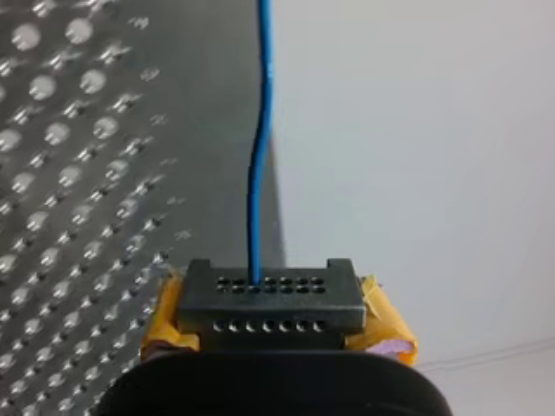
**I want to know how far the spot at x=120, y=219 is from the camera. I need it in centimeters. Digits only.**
24.3

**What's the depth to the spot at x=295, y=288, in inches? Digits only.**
4.7

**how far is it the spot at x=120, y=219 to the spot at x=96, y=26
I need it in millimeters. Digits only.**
86

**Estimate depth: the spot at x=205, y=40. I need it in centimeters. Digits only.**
21.3

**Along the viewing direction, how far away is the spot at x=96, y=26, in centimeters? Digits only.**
20.2

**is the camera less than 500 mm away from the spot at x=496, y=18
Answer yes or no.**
yes

